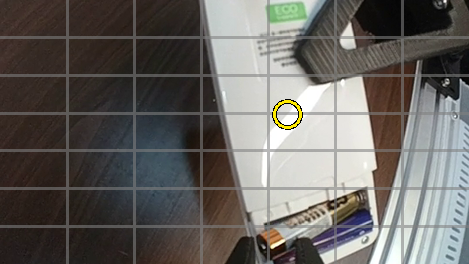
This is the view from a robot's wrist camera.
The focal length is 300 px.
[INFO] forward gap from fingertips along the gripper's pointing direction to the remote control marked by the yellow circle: 2 centimeters
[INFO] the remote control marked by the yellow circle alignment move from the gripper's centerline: Right by 0 centimeters and up by 4 centimeters
